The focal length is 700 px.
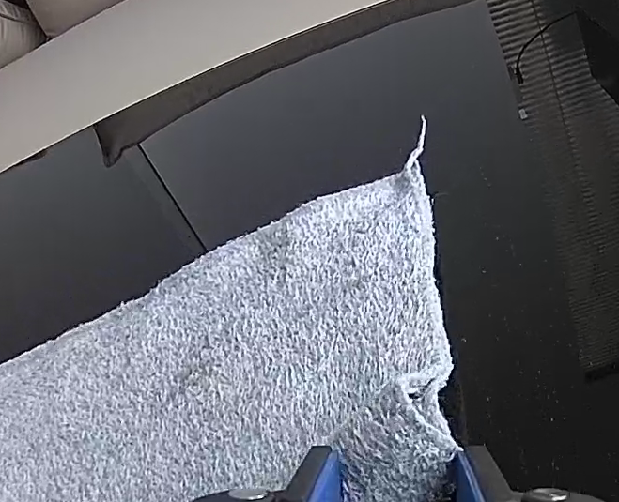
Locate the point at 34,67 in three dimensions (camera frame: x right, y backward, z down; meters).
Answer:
(-0.491, -1.143, -0.328)

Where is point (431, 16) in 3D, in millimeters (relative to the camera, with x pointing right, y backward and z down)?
(76, -432, -153)

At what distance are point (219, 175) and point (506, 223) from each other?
0.179m

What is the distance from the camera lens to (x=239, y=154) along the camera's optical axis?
1.294ft

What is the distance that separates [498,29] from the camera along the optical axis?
1.265ft

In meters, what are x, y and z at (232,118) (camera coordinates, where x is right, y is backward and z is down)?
(-0.049, -0.433, -0.083)

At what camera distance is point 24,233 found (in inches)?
17.59

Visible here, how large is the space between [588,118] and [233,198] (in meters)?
0.179

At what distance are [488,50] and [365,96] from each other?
7.3cm

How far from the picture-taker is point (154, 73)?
0.834 meters

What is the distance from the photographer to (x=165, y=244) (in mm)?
355

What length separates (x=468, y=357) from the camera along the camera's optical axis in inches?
8.69

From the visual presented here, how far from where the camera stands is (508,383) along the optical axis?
20.7 cm

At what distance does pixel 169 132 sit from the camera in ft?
1.507

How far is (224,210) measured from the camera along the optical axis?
0.355m

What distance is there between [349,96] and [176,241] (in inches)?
5.05
